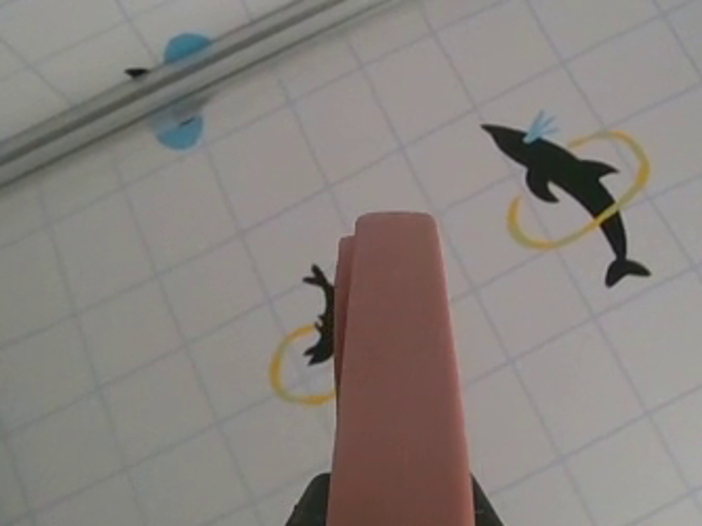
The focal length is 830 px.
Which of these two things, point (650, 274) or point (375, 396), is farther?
point (650, 274)

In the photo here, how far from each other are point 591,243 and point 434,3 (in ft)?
0.889

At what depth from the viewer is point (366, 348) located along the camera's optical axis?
0.295 feet

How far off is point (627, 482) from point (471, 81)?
1.205ft

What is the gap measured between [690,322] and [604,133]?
17.8cm

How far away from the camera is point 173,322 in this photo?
724mm

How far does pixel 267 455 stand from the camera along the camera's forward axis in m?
0.684

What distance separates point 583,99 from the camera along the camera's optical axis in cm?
72.4

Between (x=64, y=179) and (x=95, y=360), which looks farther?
(x=64, y=179)

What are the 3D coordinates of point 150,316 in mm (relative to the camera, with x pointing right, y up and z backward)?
(-175, -46, -728)

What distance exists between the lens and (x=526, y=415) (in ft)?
2.180

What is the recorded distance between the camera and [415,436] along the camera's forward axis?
79 mm

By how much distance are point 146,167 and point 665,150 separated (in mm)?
466

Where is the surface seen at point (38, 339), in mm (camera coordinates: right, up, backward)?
(-275, -67, -736)

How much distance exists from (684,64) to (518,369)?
313 mm

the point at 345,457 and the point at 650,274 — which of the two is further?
the point at 650,274

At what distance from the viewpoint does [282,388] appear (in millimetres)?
696

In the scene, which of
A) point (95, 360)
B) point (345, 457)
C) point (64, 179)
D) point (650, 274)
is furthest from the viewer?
point (64, 179)

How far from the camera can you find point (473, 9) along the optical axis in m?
0.760

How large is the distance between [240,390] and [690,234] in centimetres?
40.0

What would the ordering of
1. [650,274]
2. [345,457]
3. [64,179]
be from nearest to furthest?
[345,457] < [650,274] < [64,179]

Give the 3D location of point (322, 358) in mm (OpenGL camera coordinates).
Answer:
(-23, -80, -698)

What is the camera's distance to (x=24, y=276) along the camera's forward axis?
29.68 inches
